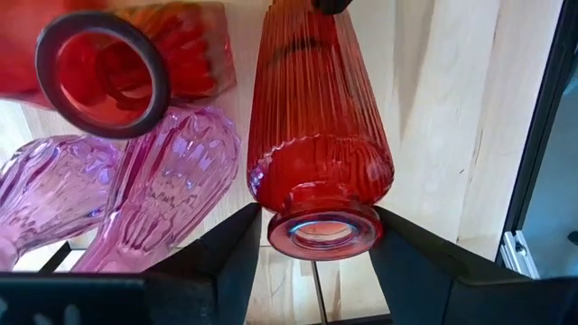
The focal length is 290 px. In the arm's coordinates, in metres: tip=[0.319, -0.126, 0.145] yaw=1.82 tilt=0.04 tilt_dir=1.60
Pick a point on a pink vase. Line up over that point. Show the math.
Pink vase: pixel (185, 168)
Going straight down, the gripper lands at: (317, 215)
Offset right in the image ≈ -0.067 m
Offset up in the image ≈ -0.003 m
Image right, in the arm's axes = (cos(yaw), sin(yaw)) = (cos(1.82), sin(1.82)) = (-0.247, 0.969)
Image up, in the arm's axes = (-sin(yaw), cos(yaw)) = (-0.969, -0.247)
Move = offset right · image right + offset up · image up = -0.067 · (-0.247, 0.969) + (-0.003) · (-0.969, -0.247) = (0.019, -0.064) m
Goal = tip + move = (0.319, -0.126) + (0.019, -0.064) = (0.338, -0.190) m
Distance to move = √(0.019² + (-0.064)²) = 0.067 m
Lined up to begin with (within 0.02 m)? 0.067 ≥ 0.02, so no
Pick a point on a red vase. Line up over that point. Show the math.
Red vase: pixel (320, 165)
Going straight down, the gripper lands at: (317, 215)
Offset right in the image ≈ -0.002 m
Offset up in the image ≈ 0.026 m
Image right, in the arm's axes = (cos(yaw), sin(yaw)) = (cos(1.82), sin(1.82)) = (-0.247, 0.969)
Image up, in the arm's axes = (-sin(yaw), cos(yaw)) = (-0.969, -0.247)
Move = offset right · image right + offset up · image up = -0.002 · (-0.247, 0.969) + 0.026 · (-0.969, -0.247) = (-0.025, -0.008) m
Goal = tip + move = (0.319, -0.126) + (-0.025, -0.008) = (0.294, -0.134) m
Distance to move = √((-0.025)² + (-0.008)²) = 0.026 m
Lined up to begin with (within 0.02 m)? 0.026 ≥ 0.02, so no
